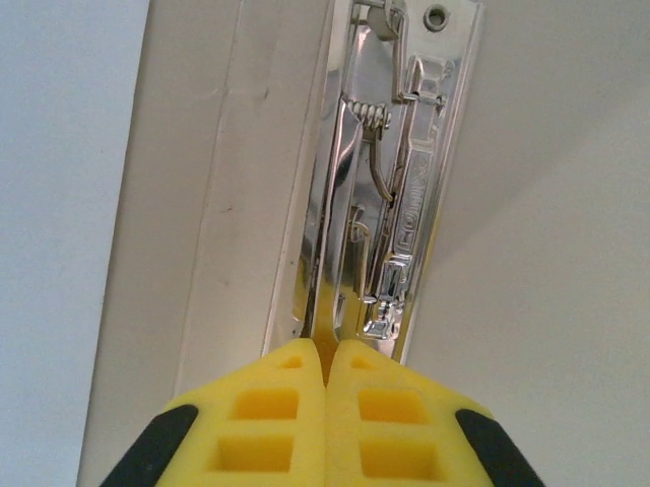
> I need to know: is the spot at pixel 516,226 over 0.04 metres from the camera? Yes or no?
Yes
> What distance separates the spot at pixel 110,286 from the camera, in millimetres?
The camera is 92 millimetres from the spot at pixel 110,286.
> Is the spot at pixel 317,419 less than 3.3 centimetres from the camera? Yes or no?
No
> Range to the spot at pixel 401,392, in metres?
Close to 0.069 metres.
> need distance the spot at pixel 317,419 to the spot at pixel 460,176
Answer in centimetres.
~6.7 centimetres
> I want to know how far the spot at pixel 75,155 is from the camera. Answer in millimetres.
That's 89 millimetres.
